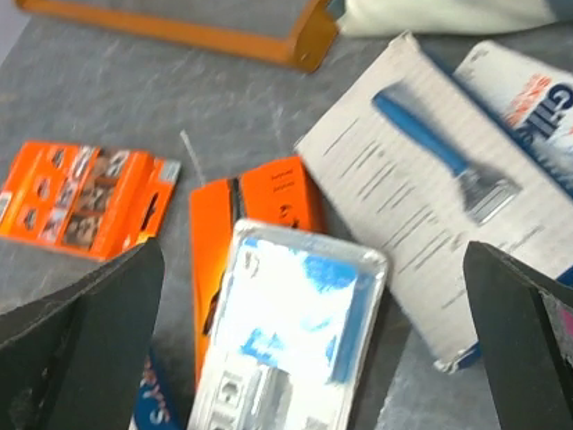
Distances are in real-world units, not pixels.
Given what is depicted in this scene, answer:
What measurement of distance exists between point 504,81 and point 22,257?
462 millimetres

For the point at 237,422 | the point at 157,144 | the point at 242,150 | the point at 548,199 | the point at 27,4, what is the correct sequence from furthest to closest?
1. the point at 27,4
2. the point at 157,144
3. the point at 242,150
4. the point at 237,422
5. the point at 548,199

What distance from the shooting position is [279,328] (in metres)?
0.33

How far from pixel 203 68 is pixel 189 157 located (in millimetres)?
98

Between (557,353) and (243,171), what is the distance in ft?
1.24

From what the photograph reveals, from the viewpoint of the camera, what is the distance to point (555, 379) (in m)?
0.09

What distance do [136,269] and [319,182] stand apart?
25.6cm

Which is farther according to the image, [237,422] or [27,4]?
[27,4]

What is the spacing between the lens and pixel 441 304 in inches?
12.05

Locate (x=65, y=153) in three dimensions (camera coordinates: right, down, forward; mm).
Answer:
(-211, -60, 530)

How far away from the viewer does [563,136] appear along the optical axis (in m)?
0.32

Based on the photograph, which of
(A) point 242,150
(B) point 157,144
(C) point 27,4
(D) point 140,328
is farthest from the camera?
(C) point 27,4

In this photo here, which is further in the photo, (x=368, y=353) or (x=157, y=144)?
(x=157, y=144)

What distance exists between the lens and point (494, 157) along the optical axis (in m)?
0.30

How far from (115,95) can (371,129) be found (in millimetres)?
324

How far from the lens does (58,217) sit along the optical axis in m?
0.50

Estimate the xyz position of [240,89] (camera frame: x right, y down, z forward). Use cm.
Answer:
(-4.1, -11.5, 49.2)

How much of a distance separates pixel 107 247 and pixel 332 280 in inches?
8.77

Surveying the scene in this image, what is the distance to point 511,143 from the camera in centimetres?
30.0

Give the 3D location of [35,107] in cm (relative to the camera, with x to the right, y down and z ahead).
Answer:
(-28.7, -12.3, 62.9)

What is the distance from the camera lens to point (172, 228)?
1.538 feet

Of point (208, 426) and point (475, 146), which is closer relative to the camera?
point (475, 146)

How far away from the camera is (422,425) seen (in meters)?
0.33
